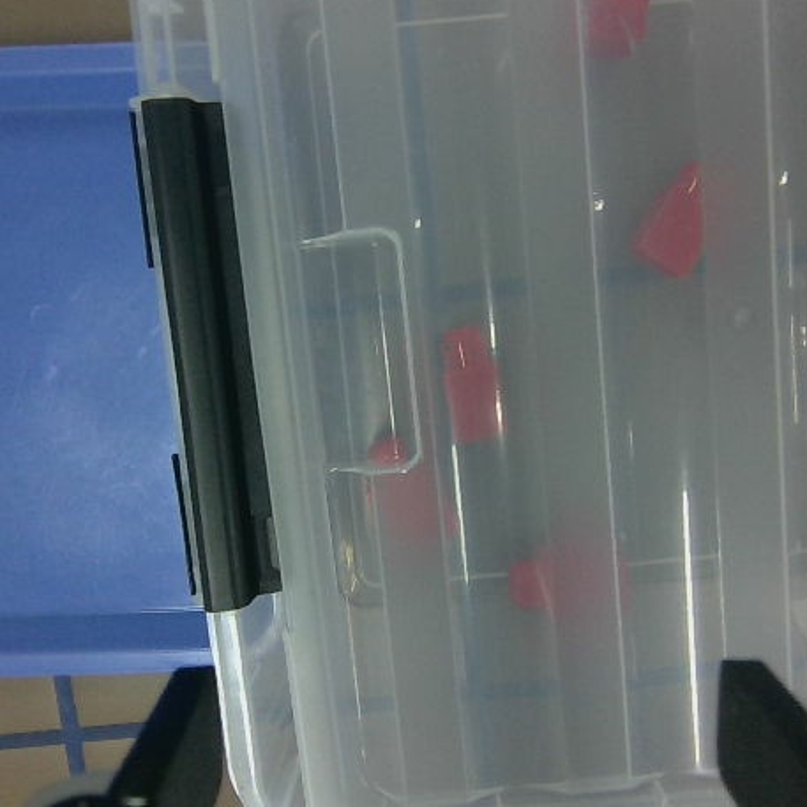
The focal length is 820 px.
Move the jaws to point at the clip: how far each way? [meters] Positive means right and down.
[-0.076, -0.054]
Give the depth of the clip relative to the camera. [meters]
0.272
